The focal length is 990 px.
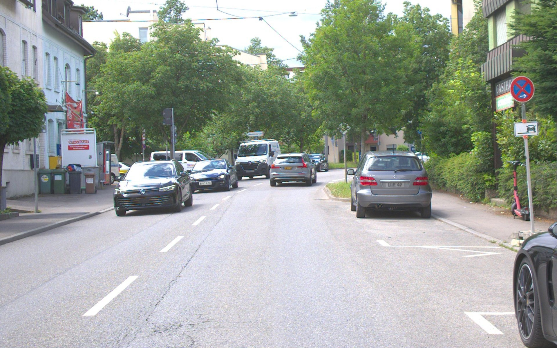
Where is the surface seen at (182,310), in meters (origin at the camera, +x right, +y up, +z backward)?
(-0.90, -1.32, -9.47)

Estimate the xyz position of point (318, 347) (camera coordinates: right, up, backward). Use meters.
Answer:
(0.32, -1.37, -7.71)

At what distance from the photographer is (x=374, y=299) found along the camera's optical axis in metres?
10.1

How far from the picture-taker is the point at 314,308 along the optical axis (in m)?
9.55

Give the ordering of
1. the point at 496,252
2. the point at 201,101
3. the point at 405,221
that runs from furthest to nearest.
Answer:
1. the point at 201,101
2. the point at 405,221
3. the point at 496,252

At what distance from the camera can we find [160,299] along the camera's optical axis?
10.2m

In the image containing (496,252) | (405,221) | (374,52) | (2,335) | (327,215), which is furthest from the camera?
(374,52)

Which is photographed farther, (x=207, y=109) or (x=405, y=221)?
(x=207, y=109)

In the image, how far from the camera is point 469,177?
94.6 feet

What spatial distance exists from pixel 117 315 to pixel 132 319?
222 millimetres

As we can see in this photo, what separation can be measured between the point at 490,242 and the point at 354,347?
31.2ft

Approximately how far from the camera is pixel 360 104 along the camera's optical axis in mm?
34571

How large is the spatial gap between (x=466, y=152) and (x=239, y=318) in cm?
2602

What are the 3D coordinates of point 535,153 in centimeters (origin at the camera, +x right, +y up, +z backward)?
(589, 39, -2264)

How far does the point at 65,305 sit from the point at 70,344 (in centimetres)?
209

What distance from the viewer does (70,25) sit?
4606cm

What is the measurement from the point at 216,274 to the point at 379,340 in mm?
4584

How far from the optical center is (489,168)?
27.3 meters

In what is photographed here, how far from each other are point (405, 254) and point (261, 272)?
297 cm

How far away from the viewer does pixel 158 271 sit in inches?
497

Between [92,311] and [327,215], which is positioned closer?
[92,311]

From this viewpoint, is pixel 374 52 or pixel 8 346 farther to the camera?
pixel 374 52

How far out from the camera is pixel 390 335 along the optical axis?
318 inches
